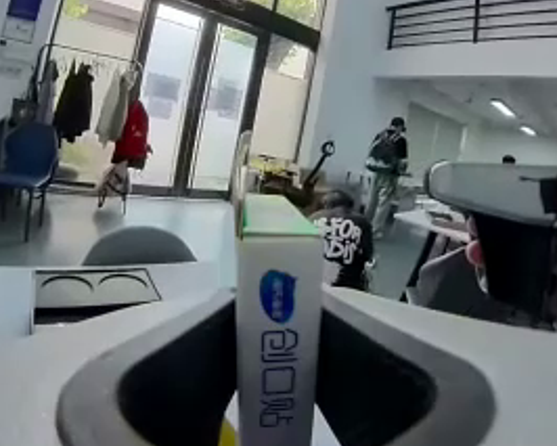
| the spot at pixel <147, 256> compared to the spot at pixel <346, 3>, nearer | The spot at pixel <147, 256>. |
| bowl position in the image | Not visible. |
| farther object (the spot at pixel <285, 405> | the spot at pixel <386, 114>) | The spot at pixel <386, 114>. |
